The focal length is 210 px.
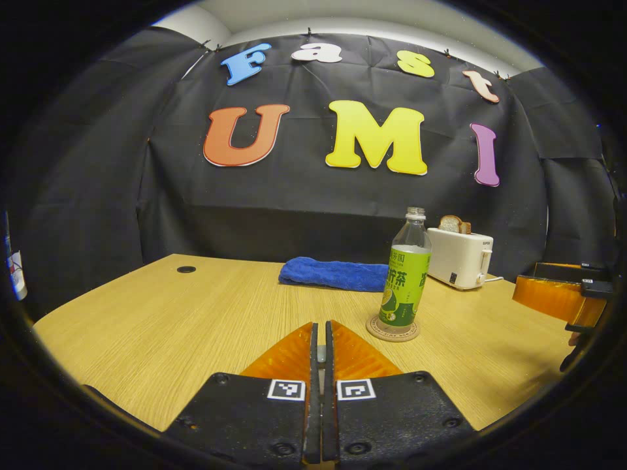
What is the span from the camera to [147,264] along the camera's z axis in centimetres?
61.9

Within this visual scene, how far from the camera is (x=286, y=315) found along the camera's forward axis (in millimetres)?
327

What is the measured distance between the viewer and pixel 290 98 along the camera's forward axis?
612 mm

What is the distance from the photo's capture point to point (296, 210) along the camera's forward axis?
2.055 ft

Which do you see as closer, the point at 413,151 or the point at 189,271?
the point at 189,271

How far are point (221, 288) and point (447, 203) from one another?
728 mm

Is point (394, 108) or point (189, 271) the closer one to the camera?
point (189, 271)

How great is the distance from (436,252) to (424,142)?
0.431m

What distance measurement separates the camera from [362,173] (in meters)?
0.616

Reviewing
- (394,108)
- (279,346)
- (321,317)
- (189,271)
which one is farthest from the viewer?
(394,108)

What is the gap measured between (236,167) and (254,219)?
0.686 ft

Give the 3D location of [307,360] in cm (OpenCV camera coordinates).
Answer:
(-0.4, 7.5, 9.2)

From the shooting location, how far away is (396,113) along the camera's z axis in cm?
58.4

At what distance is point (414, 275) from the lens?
0.244 meters

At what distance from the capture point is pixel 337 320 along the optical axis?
0.322m

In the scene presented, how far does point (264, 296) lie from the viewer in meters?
0.394

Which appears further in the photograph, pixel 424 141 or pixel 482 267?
pixel 424 141

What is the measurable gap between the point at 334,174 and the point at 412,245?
1.450 feet

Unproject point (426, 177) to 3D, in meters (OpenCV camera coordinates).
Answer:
(0.374, -0.222, 0.601)

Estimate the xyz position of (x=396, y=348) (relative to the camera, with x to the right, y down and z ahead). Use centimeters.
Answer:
(11.5, 17.9, 23.4)

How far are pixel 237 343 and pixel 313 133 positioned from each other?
26.52 inches

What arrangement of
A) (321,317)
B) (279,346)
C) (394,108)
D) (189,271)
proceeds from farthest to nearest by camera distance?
1. (394,108)
2. (189,271)
3. (321,317)
4. (279,346)

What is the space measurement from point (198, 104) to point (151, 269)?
28.63 inches
